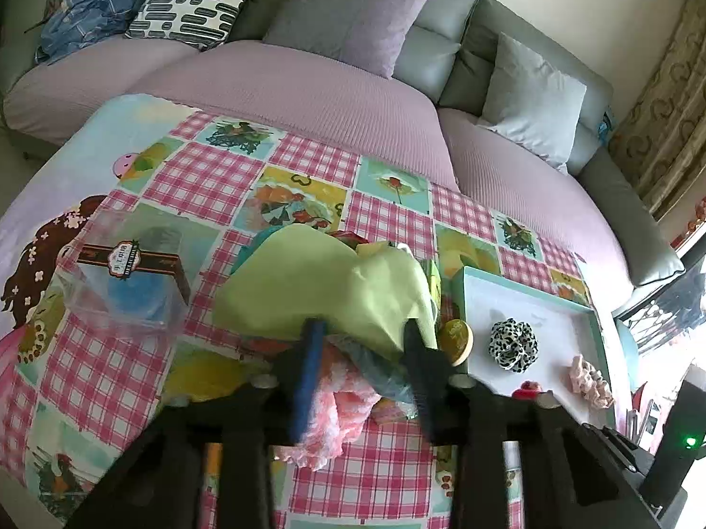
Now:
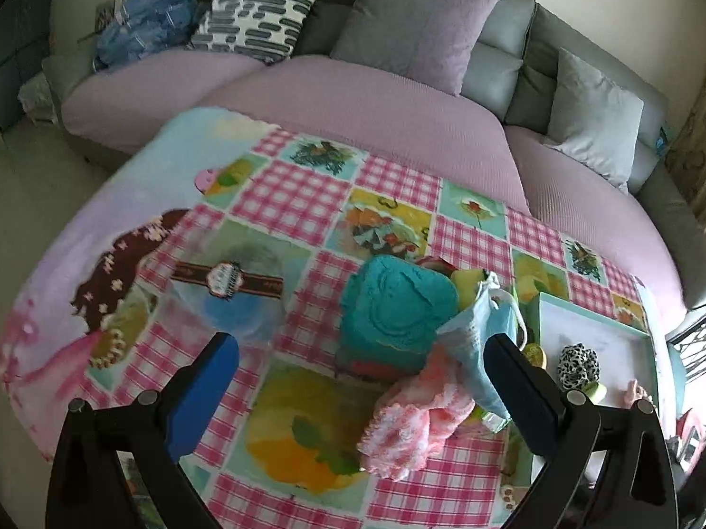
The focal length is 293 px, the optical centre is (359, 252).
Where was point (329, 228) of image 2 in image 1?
[238, 207]
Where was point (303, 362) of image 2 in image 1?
[208, 344]
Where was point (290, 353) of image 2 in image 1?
[196, 335]
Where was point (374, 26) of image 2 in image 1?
[308, 10]
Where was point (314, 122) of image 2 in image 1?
[237, 104]
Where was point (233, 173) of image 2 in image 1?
[148, 157]
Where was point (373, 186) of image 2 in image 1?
[287, 164]
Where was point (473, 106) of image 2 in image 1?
[406, 88]
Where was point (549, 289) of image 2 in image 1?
[478, 264]
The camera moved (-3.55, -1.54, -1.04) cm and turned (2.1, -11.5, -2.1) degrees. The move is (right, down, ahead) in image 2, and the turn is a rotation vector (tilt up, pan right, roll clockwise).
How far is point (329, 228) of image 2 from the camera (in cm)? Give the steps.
Match in image 1: (238, 207)
Lens distortion: too large to triangulate
Depth ≈ 34.0 cm
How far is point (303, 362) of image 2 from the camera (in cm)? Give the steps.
Match in image 1: (208, 344)
Lens distortion: too large to triangulate
Depth ≈ 24.5 cm
